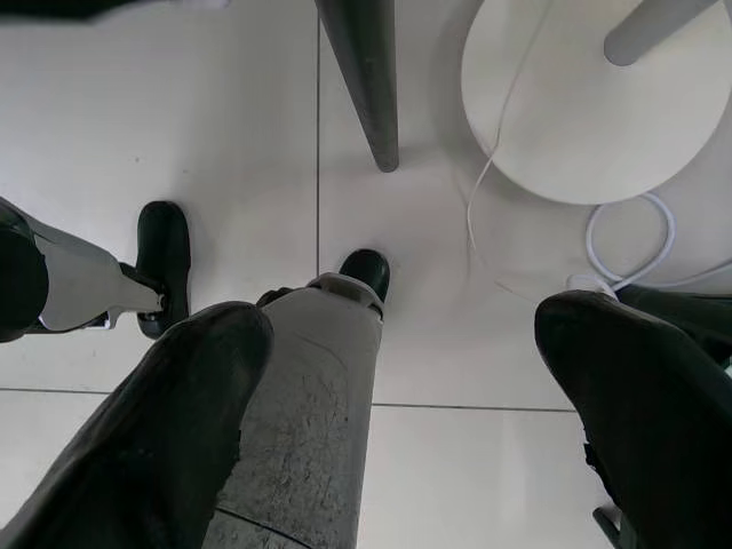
Operator: Hey, which is nearer the camera, the surface at (562, 379) or the surface at (289, 88)?
Robot: The surface at (562, 379)
Operator: Need the closer of the surface at (673, 118) and the surface at (161, 197) to the camera.
Robot: The surface at (673, 118)
Operator: how far is it the surface at (161, 197) to the surface at (644, 159)
No need to be exact. Don't use digits.
Robot: Twenty-four inches
Operator: What's the range from the camera to the surface at (644, 159)? No need to be exact. Don't use digits.
Robot: Twenty-two inches
Operator: What's the z-distance of the surface at (551, 283) from the camera? No need to be exact. Don't use digits.
Robot: Twenty-four inches
Operator: Guess how far the surface at (446, 98) is from the lens. No need to be exact. Don't use digits.
Robot: Twenty-three inches
